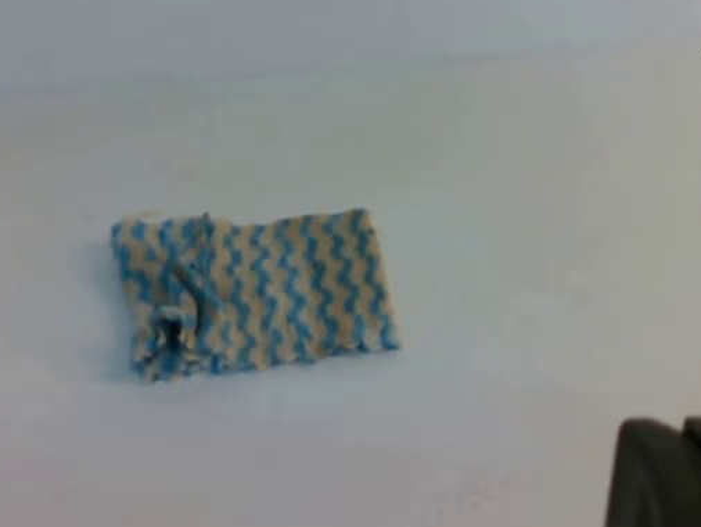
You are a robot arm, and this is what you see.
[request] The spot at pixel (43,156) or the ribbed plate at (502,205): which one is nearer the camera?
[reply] I don't see a ribbed plate.
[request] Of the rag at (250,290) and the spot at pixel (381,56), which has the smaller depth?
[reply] The rag at (250,290) is closer.
